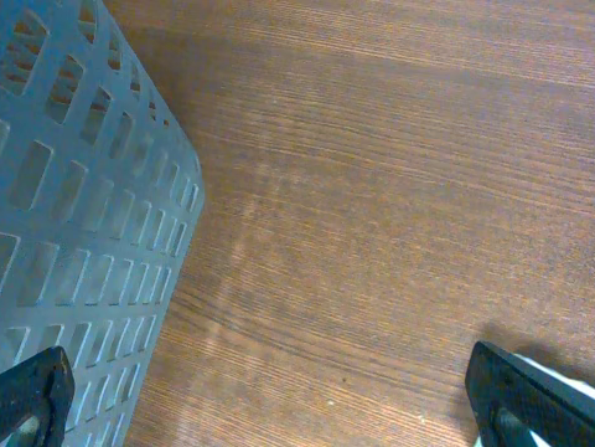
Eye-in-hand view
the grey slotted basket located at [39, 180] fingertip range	121 mm
